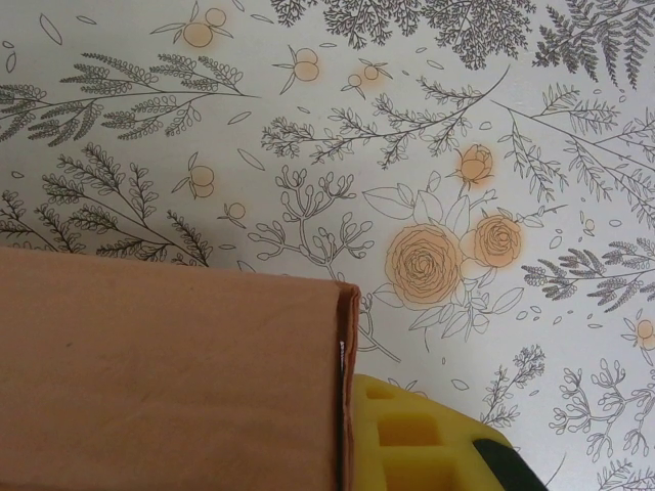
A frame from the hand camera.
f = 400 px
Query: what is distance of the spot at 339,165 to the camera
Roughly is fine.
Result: Its depth is about 18cm.
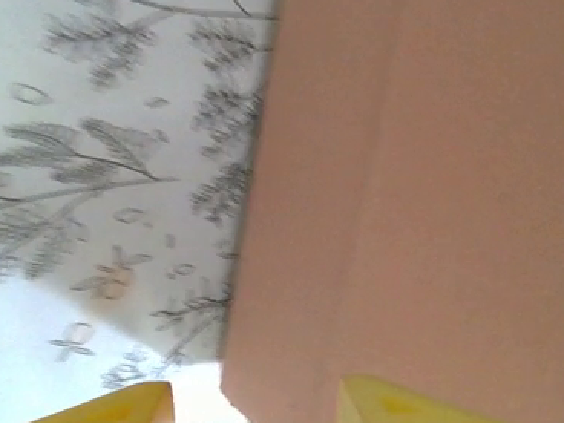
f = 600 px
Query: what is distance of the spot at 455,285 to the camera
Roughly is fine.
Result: Its depth is about 12cm.
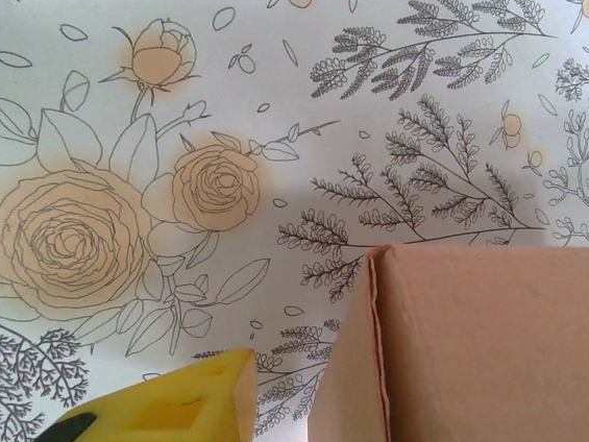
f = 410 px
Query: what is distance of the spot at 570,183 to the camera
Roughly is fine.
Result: Its depth is about 18cm.
